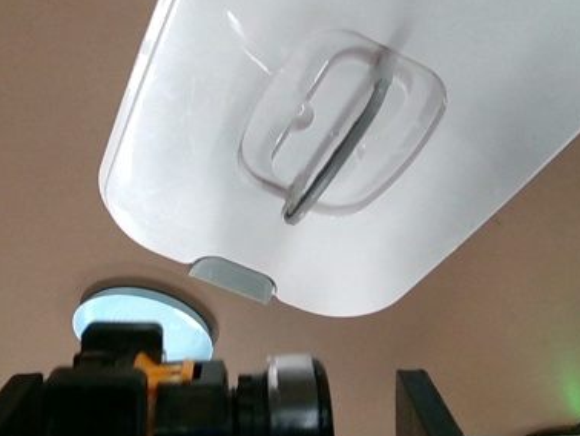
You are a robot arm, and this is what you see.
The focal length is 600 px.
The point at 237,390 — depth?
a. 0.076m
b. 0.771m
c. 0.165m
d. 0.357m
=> c. 0.165m
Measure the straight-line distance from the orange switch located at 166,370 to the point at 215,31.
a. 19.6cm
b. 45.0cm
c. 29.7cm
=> a. 19.6cm
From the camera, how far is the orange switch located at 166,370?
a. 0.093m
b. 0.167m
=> b. 0.167m
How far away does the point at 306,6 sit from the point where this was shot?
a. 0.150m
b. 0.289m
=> b. 0.289m
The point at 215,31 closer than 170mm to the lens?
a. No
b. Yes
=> a. No
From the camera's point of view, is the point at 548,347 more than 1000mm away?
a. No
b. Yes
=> a. No
